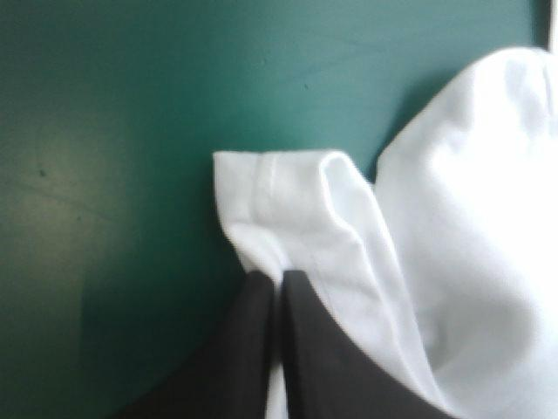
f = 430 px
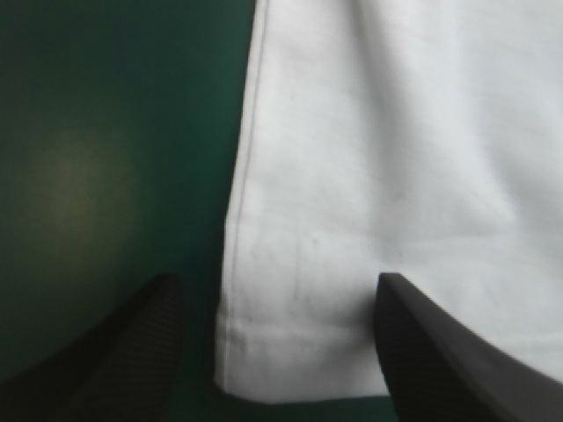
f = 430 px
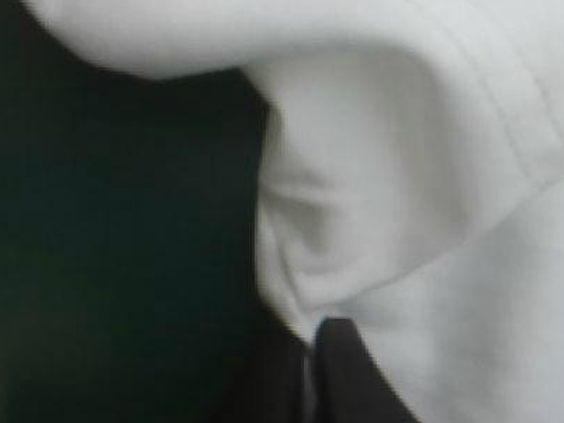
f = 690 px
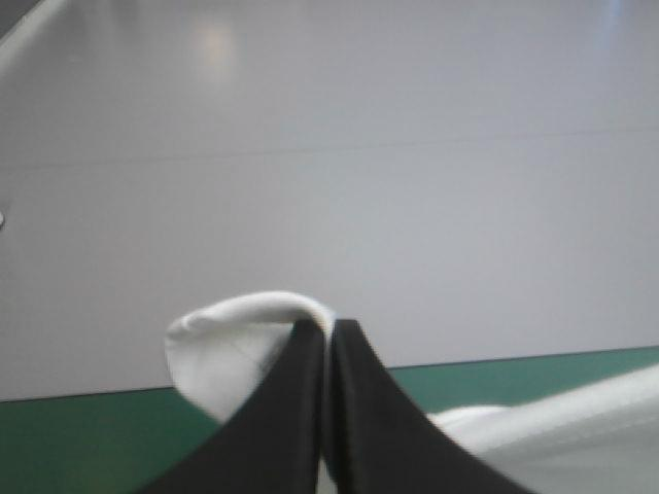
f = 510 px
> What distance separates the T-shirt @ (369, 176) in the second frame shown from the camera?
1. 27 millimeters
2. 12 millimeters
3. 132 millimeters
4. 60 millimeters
3
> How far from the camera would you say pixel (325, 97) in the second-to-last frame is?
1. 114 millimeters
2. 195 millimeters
1
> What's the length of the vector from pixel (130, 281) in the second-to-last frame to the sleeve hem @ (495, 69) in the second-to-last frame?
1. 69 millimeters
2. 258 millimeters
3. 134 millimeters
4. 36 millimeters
1
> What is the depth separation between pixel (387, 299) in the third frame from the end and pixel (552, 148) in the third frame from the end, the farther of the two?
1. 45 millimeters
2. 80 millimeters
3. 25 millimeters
3
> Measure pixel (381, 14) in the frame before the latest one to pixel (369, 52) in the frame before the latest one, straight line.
6 millimeters.
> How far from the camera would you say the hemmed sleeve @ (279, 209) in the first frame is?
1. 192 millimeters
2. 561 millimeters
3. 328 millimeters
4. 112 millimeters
4
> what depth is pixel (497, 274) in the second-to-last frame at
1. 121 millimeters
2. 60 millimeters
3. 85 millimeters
1
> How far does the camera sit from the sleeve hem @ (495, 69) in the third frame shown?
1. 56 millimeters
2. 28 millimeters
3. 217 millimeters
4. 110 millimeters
4
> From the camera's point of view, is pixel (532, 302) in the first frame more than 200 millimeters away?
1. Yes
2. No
2
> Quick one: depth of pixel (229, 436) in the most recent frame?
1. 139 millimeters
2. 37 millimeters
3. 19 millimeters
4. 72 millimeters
4
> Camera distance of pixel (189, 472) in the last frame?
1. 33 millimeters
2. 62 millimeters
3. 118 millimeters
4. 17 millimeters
2
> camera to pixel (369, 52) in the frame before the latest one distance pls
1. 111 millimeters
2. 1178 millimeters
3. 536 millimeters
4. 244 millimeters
1
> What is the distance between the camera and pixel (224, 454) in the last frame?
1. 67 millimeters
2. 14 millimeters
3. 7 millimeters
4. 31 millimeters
1
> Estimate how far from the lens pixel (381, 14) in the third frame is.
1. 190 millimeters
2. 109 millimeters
2
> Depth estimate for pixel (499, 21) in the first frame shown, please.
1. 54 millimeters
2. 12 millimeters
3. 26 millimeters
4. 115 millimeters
4
